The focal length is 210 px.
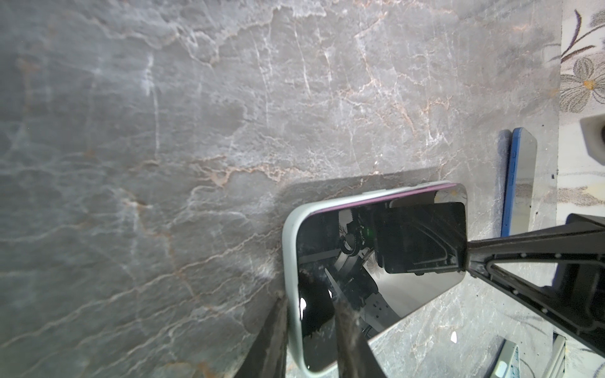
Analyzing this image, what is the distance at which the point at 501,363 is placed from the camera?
0.247m

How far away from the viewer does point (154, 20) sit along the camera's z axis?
70 mm

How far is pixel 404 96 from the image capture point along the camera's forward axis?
5.63 inches

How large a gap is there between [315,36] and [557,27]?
21.91 inches

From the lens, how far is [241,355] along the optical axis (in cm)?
8.9

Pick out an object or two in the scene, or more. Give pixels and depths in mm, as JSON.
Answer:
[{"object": "blue phone", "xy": [520, 183], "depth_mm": 258}, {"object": "screen", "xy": [377, 255], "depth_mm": 115}]

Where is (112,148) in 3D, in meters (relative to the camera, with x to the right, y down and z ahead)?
(-0.061, -0.011, 0.065)

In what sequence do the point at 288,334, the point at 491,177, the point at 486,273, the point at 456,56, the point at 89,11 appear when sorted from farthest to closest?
the point at 491,177
the point at 456,56
the point at 486,273
the point at 288,334
the point at 89,11

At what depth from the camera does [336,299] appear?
101 millimetres

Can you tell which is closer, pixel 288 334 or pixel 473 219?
pixel 288 334

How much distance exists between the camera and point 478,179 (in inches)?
8.31

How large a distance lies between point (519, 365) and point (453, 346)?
0.228 m

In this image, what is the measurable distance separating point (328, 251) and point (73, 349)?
88mm

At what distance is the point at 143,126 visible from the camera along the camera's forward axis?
6.9 centimetres

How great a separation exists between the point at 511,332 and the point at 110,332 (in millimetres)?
421

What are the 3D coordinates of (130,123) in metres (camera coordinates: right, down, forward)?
(-0.057, -0.019, 0.067)

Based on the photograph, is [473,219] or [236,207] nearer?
[236,207]

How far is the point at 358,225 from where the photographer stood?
107 mm
